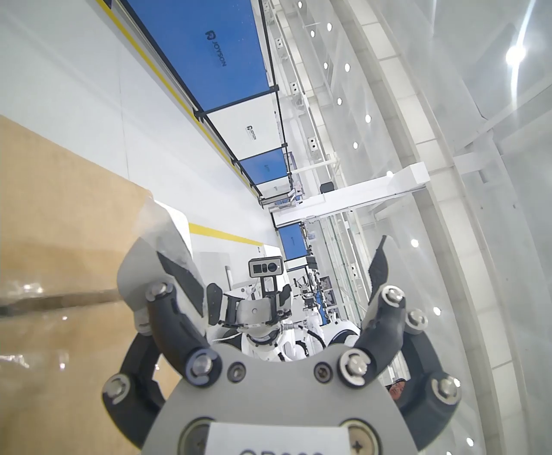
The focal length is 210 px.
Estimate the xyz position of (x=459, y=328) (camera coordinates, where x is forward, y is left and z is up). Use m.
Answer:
(5.742, -5.229, -3.000)

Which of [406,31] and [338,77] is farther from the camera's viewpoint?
[338,77]

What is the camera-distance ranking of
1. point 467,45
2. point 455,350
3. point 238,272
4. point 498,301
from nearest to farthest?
point 238,272 → point 467,45 → point 498,301 → point 455,350

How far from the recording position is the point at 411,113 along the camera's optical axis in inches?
229.47

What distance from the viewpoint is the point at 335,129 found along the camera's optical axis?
8142mm

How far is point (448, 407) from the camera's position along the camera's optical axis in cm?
5.6

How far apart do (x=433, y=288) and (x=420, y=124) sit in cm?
503.6

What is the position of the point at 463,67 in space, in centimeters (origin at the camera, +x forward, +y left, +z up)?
(426.1, -418.7, 370.0)

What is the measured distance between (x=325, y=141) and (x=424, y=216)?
4.541 metres

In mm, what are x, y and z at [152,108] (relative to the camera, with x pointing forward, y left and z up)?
(1702, 1109, 1023)

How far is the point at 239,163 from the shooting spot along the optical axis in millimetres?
4216

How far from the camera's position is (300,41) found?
7.845m

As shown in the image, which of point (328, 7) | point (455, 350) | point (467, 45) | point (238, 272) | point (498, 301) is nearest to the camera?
point (238, 272)

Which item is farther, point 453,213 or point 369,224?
point 369,224

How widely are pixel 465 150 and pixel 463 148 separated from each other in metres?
0.078

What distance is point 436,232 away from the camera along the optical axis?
238.89 inches

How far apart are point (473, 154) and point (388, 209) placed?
10.247 ft

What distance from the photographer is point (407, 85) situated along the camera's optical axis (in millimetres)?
5925

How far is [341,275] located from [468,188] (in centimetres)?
491.3

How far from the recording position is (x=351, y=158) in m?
8.116

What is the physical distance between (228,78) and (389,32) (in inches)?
274.81

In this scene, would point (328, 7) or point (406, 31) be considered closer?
point (406, 31)

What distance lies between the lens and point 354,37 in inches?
269.65
